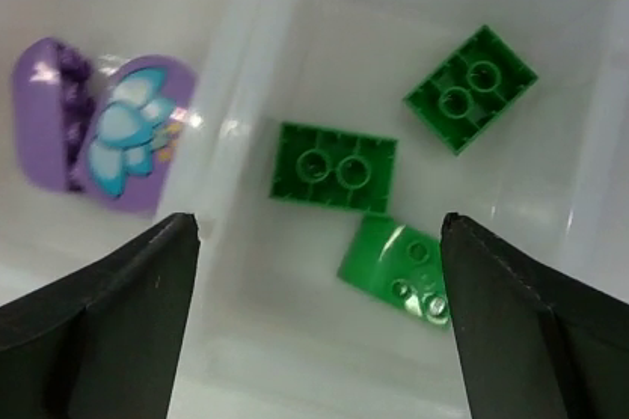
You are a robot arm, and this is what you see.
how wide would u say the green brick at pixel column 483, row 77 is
1.8 in
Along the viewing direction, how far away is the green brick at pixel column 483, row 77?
9.8 in
